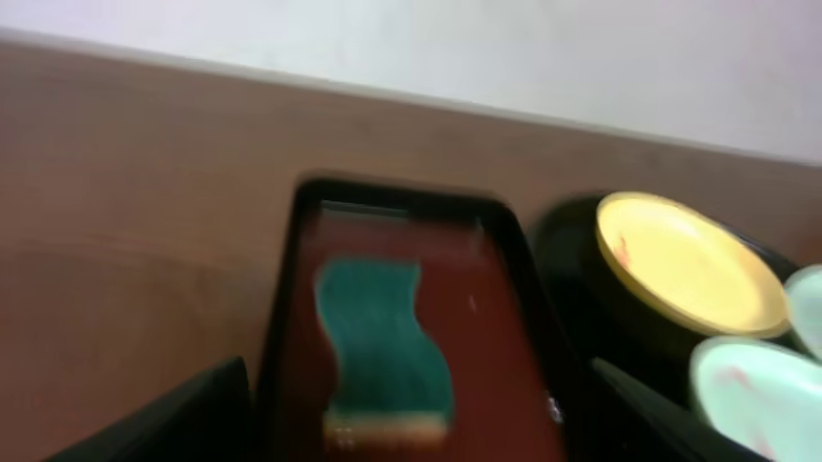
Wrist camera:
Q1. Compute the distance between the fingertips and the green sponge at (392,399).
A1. 155 millimetres

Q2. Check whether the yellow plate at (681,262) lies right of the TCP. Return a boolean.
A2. true

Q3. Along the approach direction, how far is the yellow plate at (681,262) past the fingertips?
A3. 302 millimetres

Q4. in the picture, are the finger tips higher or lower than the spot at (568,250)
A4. lower

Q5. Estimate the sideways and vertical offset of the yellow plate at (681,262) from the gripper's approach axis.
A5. right by 276 millimetres, down by 145 millimetres

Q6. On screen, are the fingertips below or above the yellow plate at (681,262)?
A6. below

